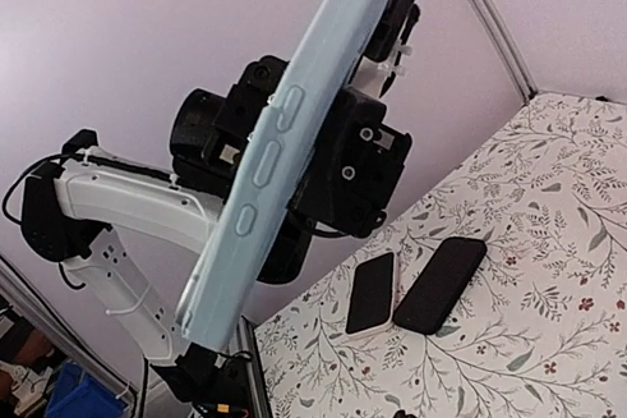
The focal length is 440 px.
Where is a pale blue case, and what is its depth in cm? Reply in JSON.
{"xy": [279, 151], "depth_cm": 10.0}
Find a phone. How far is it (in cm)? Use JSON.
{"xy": [446, 275], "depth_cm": 52.1}
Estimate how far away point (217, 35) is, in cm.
65.7
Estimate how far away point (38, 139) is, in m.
0.665
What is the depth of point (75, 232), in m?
0.429
